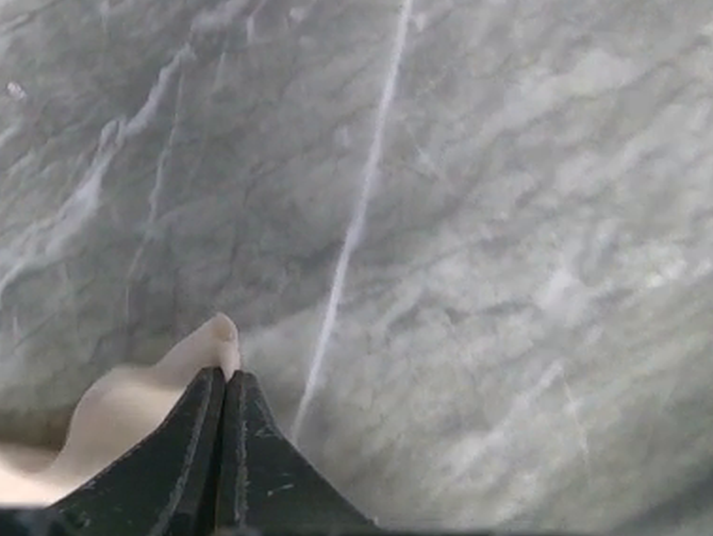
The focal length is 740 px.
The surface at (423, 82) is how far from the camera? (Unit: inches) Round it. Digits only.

6

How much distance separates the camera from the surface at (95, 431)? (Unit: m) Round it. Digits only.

0.15

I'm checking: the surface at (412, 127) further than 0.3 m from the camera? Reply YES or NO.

NO.

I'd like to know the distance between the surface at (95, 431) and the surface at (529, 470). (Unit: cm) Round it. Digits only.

15

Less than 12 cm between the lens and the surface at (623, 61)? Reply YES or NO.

NO.

